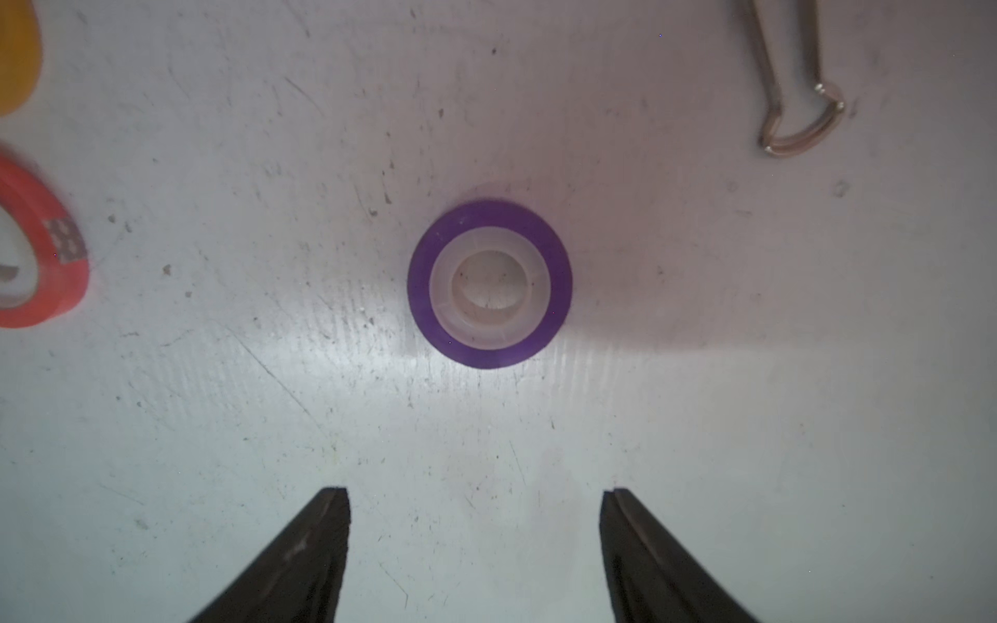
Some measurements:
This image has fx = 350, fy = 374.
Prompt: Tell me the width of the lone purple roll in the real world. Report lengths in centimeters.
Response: To fit around the lone purple roll, the fingers should spread 5.5 centimeters.

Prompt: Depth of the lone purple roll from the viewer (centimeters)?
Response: From where the picture was taken, the lone purple roll is about 11.2 centimeters away.

